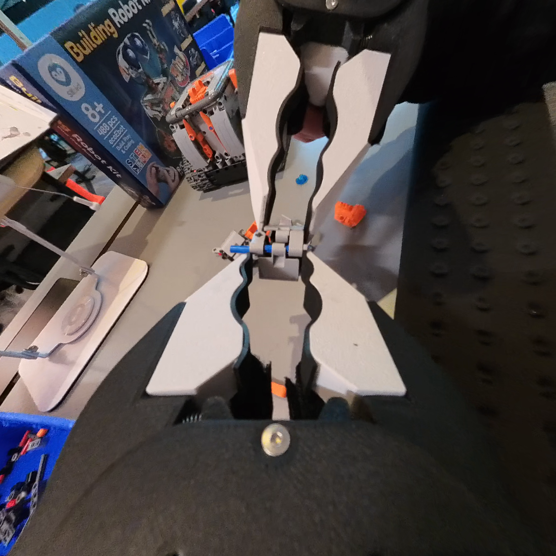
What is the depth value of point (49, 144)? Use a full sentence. The depth of point (49, 144) is 3742 mm.
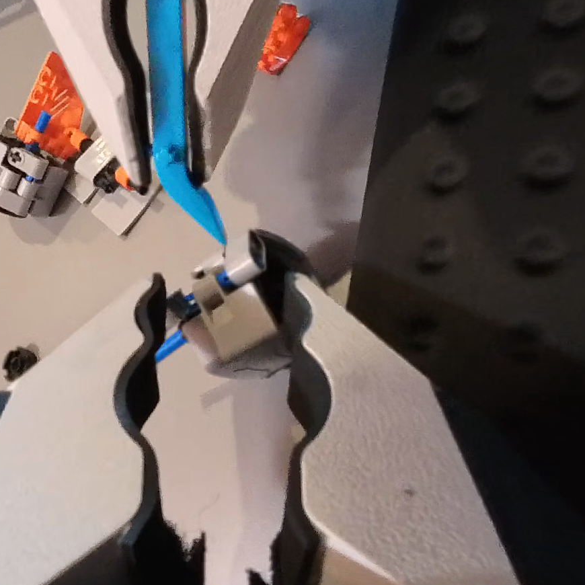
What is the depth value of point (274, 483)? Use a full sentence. The depth of point (274, 483) is 165 mm.
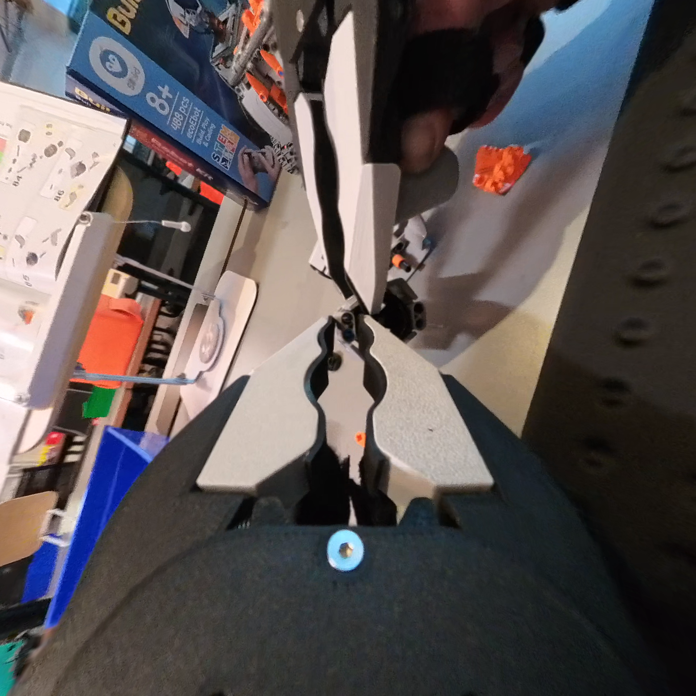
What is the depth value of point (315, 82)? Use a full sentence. The depth of point (315, 82) is 132 mm.
